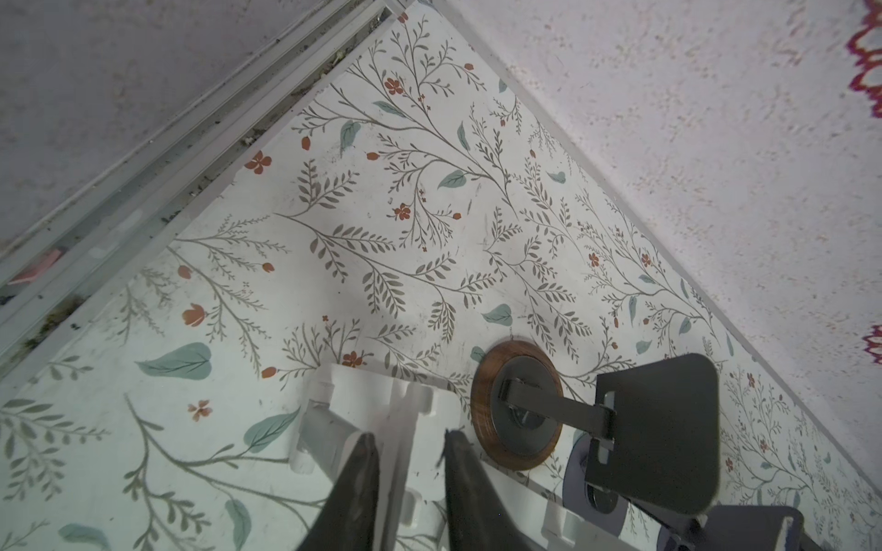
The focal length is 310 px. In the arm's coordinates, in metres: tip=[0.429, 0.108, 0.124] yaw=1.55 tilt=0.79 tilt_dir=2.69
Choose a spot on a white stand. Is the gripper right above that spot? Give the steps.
White stand: at (372, 401)
Where the gripper would land: (412, 450)
Offset right in the image ~ 0.020 m (as if seen from straight overhead; perspective puts the point's pixel left of the landing spot)
Offset up in the image ~ -0.002 m
Image right, in the arm's axes = (cos(yaw), sin(yaw)) = (cos(1.55), sin(1.55)) = (0.021, 1.000)
Image up, in the arm's axes = (-sin(yaw), cos(yaw)) = (-1.000, 0.021)
Move = offset right * image right + offset up * image up = 0.020 * (0.021, 1.000) + (-0.002) * (-1.000, 0.021) = (0.002, 0.020) m
New position = tip + move = (0.429, 0.108) + (0.002, 0.020) = (0.431, 0.128) m
Distance to move = sqrt(0.002**2 + 0.020**2) = 0.02010 m
Lined up (within 0.02 m)? 0.02010 >= 0.02, so no
